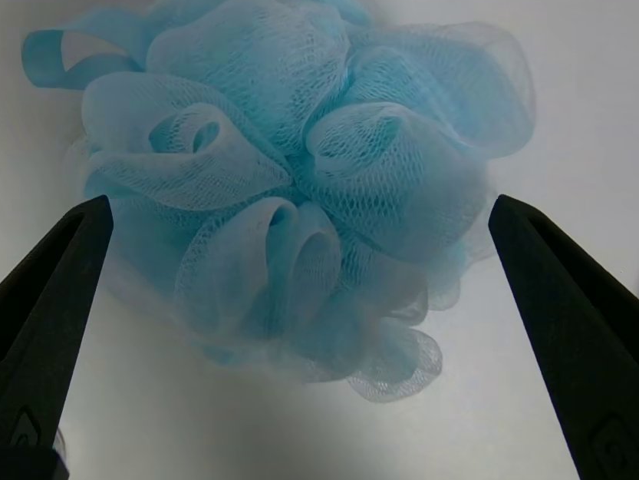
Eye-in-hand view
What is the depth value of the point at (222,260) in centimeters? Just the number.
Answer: 12.3
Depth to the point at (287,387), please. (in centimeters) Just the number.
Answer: 24.1
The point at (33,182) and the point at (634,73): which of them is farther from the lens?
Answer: point at (634,73)
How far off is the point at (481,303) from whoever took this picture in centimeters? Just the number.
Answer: 25.0
